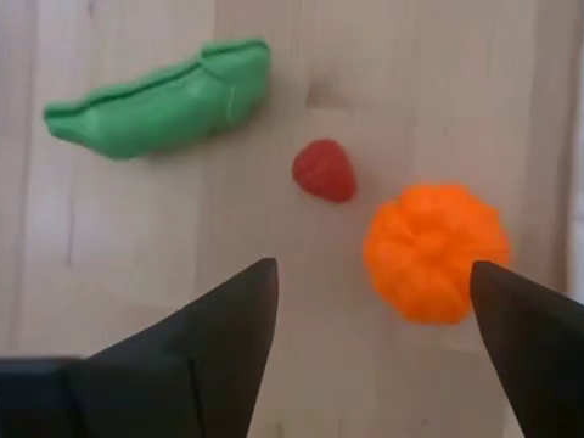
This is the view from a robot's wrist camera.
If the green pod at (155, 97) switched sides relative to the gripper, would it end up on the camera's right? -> Yes.
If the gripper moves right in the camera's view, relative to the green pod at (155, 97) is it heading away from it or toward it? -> Away from it.
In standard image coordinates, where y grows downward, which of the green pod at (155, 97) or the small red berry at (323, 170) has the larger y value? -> The small red berry.
